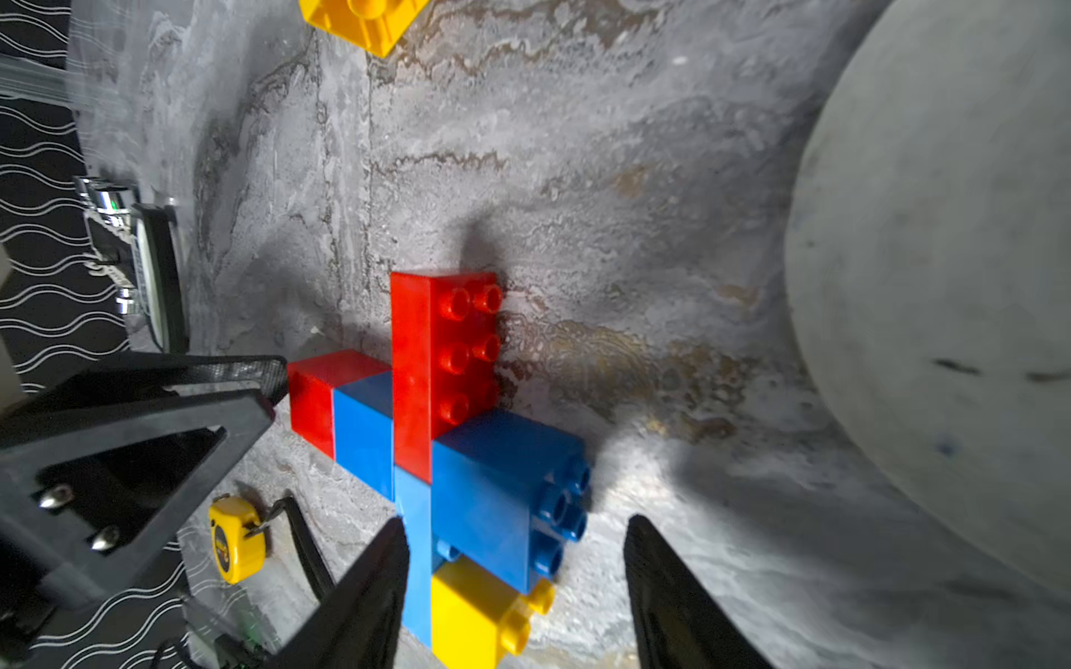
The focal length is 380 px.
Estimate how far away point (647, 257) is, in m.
0.104
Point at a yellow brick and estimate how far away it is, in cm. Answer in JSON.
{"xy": [481, 611], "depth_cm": 11.8}
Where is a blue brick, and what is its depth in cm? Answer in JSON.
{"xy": [511, 472], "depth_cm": 10.4}
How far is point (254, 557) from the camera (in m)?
0.294
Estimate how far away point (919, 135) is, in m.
0.065
